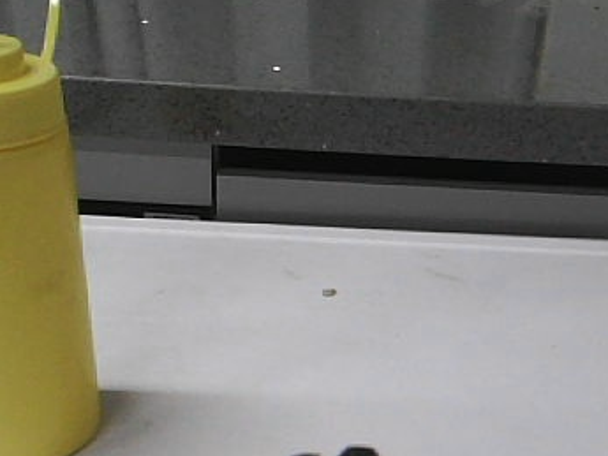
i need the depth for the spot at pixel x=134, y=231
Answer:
58.0 centimeters.
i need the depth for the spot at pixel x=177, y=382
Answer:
42.6 centimeters.
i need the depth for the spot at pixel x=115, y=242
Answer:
56.6 centimeters.
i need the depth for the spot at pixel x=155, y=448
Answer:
37.9 centimeters.
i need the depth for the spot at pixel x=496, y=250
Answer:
56.8 centimeters.
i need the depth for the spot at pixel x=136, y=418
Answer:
39.8 centimeters.
